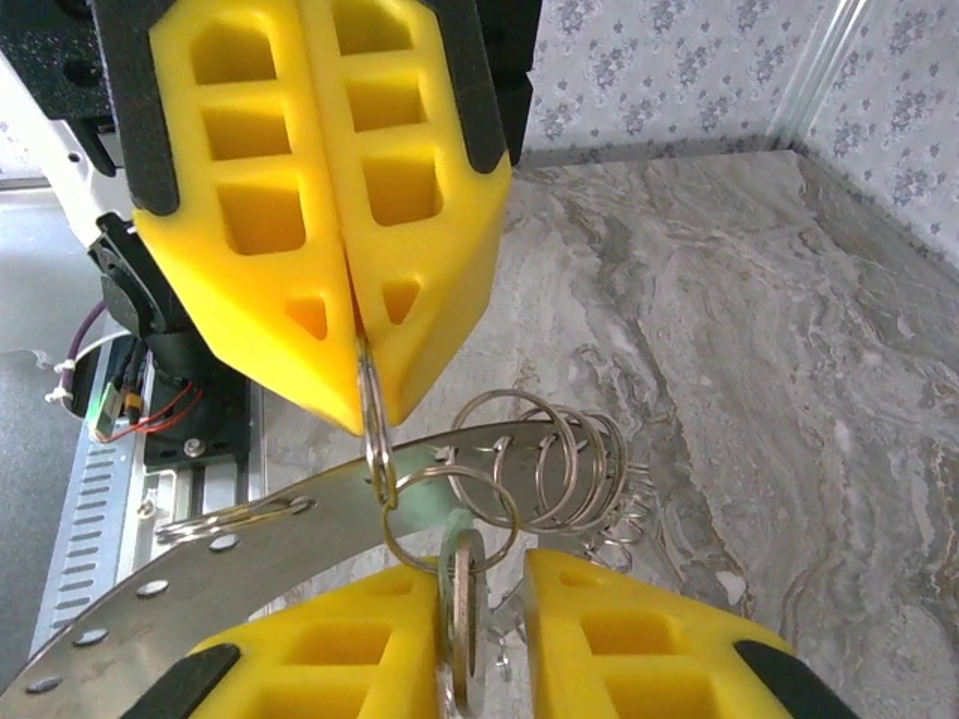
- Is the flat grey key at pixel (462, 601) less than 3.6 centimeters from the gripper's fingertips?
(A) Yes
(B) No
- A
